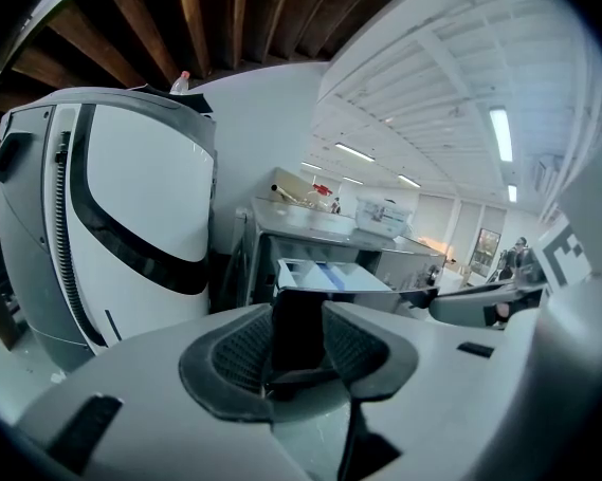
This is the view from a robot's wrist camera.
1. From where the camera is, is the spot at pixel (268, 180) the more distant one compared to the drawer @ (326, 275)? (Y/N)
Y.
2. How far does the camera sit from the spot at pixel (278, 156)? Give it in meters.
1.465 m.
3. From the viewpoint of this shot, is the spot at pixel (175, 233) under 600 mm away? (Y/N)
Y.
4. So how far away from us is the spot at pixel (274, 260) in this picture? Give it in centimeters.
21.5 cm.
